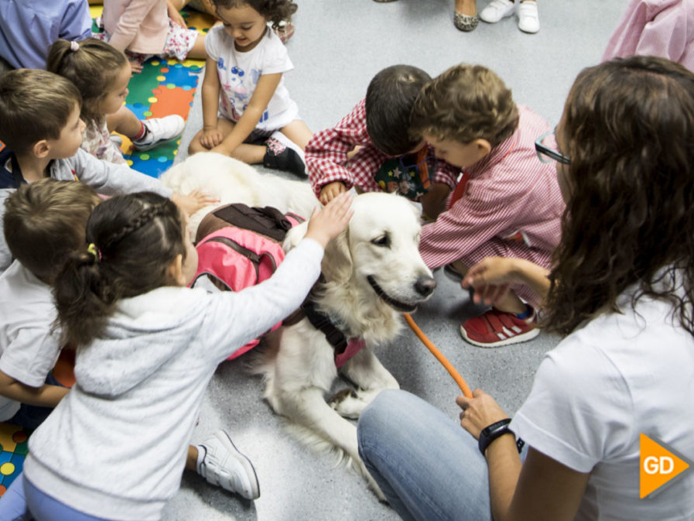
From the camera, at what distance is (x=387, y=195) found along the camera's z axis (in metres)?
1.53

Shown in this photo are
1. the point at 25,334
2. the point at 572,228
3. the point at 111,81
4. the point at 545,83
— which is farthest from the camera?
the point at 545,83

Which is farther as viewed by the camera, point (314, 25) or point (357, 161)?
point (314, 25)

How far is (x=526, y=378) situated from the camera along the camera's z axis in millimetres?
1789

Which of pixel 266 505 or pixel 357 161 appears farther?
pixel 357 161

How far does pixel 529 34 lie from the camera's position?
3.12 metres

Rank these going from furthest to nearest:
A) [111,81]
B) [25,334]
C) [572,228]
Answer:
[111,81] → [25,334] → [572,228]

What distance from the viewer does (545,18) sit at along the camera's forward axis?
3.24 metres

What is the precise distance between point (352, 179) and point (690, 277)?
1298 millimetres

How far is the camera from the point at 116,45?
2.57 metres

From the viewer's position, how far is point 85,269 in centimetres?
108

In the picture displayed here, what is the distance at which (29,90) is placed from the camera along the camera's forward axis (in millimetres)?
1605

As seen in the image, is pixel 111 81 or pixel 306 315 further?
pixel 111 81

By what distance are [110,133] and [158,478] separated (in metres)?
1.51

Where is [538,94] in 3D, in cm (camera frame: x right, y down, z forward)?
(86, -74, 275)

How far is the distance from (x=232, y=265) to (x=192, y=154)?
101 cm

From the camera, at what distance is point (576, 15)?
328 centimetres

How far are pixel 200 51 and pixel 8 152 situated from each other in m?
1.30

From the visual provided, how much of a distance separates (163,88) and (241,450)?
68.0 inches

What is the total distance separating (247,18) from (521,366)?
4.84ft

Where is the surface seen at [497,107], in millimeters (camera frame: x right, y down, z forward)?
(386, -394, 1579)

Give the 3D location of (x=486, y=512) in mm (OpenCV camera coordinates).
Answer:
(238, 432, 1050)

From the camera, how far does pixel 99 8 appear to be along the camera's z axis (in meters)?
3.05
